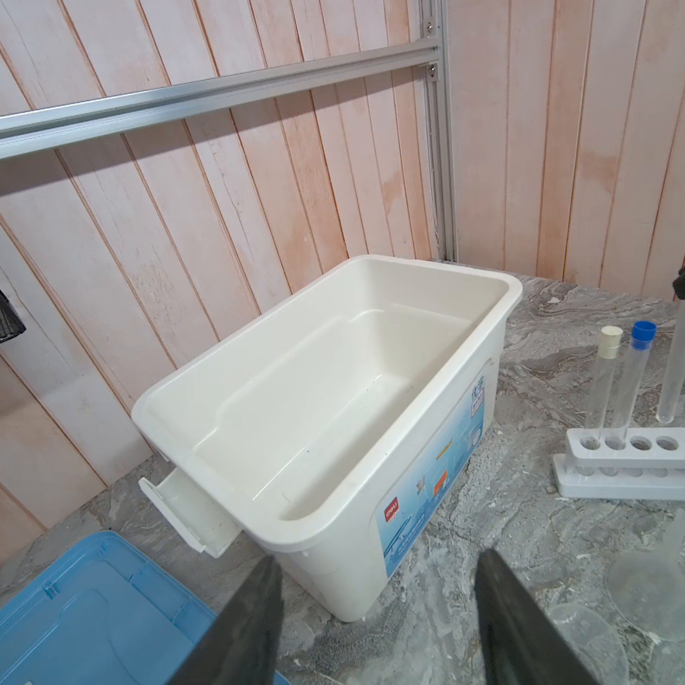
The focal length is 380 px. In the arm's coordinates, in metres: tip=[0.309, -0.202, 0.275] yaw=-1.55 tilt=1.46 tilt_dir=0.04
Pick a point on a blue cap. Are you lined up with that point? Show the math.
Blue cap: at (644, 331)
Where the gripper would land if lowered straight down: below the picture
Gap right in the picture ≈ 0.196 m
Gap up in the picture ≈ 0.204 m
Picture right, in the arm's axes = (cos(yaw), sin(yaw)) = (cos(-1.55), sin(-1.55)) = (0.021, -1.000)
Picture up, in the arm's axes = (-sin(yaw), cos(yaw)) = (1.000, 0.021)
Move = gap right × picture right + gap up × picture up = 0.196 × (0.021, -1.000) + 0.204 × (1.000, 0.021) = (0.208, -0.192) m
Goal = tip + move = (0.309, -0.202) + (0.208, -0.192) = (0.517, -0.394) m
Distance to move = √(0.208² + (-0.192)²) = 0.283 m
Lined up (within 0.02 m)? 0.283 ≥ 0.02, so no
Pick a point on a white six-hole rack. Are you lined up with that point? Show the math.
White six-hole rack: at (672, 455)
Where the gripper would land if lowered straight down: below the picture
Gap right in the picture ≈ 0.231 m
Gap up in the picture ≈ 0.189 m
Picture right, in the arm's axes = (cos(yaw), sin(yaw)) = (cos(-1.55), sin(-1.55)) = (0.021, -1.000)
Picture up, in the arm's axes = (-sin(yaw), cos(yaw)) = (1.000, 0.021)
Move = gap right × picture right + gap up × picture up = 0.231 × (0.021, -1.000) + 0.189 × (1.000, 0.021) = (0.194, -0.227) m
Goal = tip + move = (0.309, -0.202) + (0.194, -0.227) = (0.503, -0.429) m
Distance to move = √(0.194² + (-0.227)²) = 0.299 m
Lined up (within 0.02 m)? 0.299 ≥ 0.02, so no
